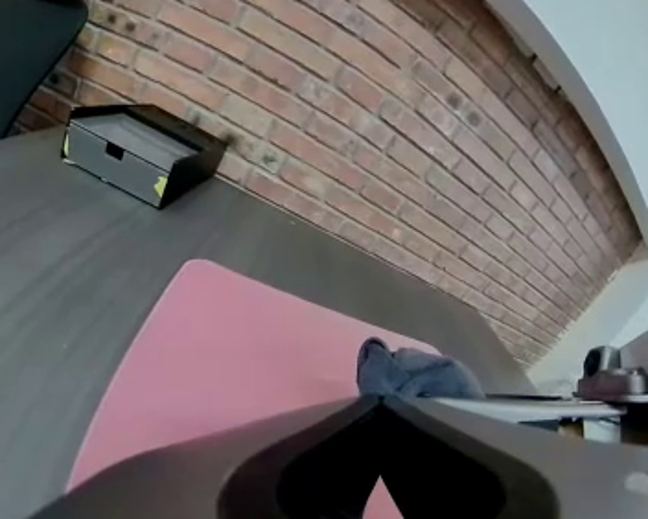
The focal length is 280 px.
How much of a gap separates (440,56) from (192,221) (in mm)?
619

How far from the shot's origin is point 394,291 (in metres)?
0.610

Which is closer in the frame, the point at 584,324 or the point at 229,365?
the point at 229,365

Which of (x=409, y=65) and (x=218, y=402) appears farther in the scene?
(x=409, y=65)

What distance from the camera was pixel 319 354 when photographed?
0.326 m

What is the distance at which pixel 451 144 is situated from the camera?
607 mm

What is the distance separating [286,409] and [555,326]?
50.14 inches

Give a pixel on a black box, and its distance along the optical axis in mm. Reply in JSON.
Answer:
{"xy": [140, 151], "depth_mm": 376}

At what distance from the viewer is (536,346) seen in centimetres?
99.2

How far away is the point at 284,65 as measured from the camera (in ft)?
1.727

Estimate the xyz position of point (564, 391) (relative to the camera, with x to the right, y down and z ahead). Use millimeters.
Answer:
(937, 538, 784)

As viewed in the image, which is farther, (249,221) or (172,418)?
(249,221)

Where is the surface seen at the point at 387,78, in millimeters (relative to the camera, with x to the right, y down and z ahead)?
(127, -404, 540)

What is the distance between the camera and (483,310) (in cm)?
86.0

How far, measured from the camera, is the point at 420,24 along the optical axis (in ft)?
1.576

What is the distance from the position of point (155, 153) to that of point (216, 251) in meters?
0.183

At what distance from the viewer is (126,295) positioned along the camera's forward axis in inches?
10.02

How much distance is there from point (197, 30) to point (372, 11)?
371 millimetres
